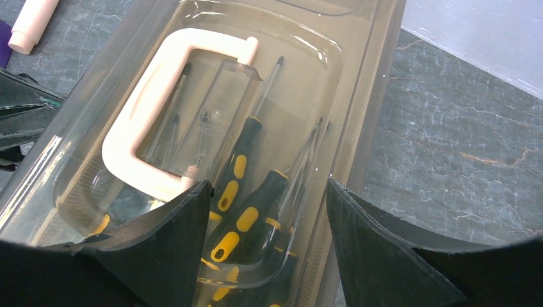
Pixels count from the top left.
sideways offset of the handle at (x=161, y=185) from fingertips ... left by 0.06 m
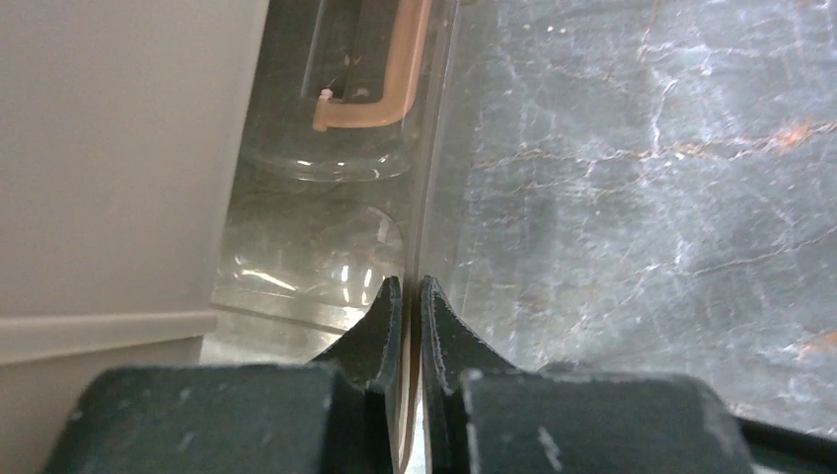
sideways offset of the beige rod from fingertips ... left by 0.05 m
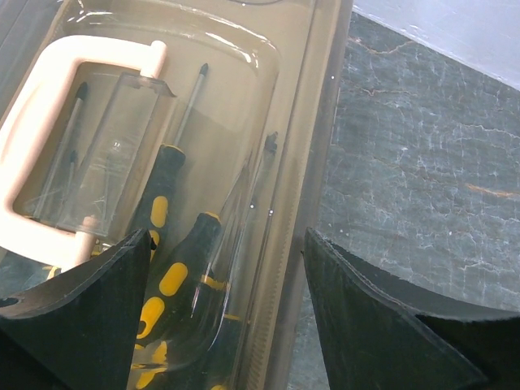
sideways offset of the handle at (x=55, y=247) from fingertips ... left by 0.07 m
